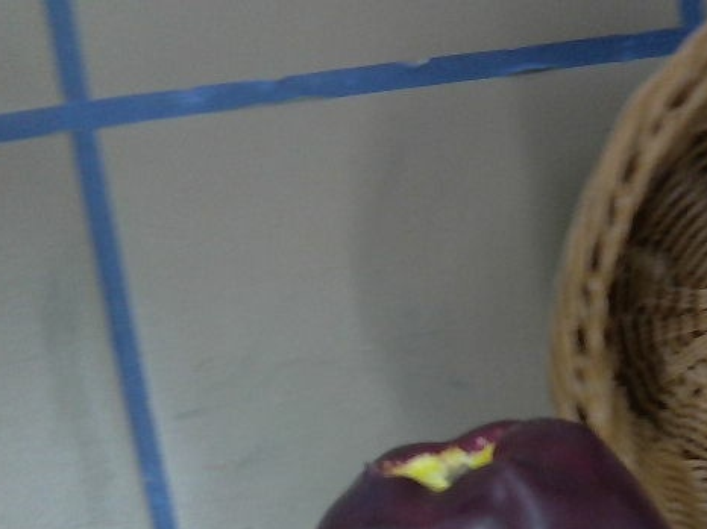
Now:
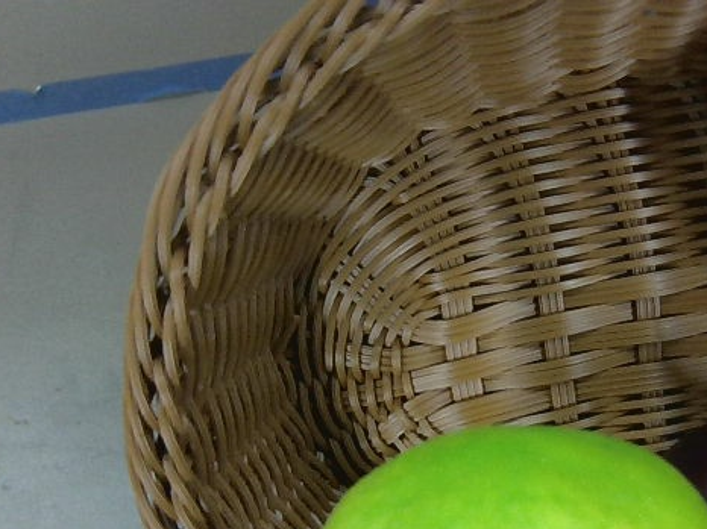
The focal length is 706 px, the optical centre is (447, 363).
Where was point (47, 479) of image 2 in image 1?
[399, 396]
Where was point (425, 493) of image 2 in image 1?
out of view
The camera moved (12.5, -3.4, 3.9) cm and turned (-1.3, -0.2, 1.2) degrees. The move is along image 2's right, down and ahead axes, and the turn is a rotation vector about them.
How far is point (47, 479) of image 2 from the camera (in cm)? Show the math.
Match in image 1: (399, 396)
Lens distortion: small
Corrected for the turn = (399, 396) rotated by (1.3, 0.2, -1.2) degrees = (402, 381)
Shift in x = 402 - 47 = 355 px
Pixels from centre = 402 - 447 = -45 px
Depth = (focal length · move right - pixels from centre · move ahead) / shift = (706 · 12.5 - (-45) · 3.9) / 355 = (8825 - (-175.5)) / 355 = 9000.5 / 355 = 25.4 cm
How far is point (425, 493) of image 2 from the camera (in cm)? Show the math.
Match in image 1: out of view, so can't triangulate
Estimated depth ≈ 12.4 cm
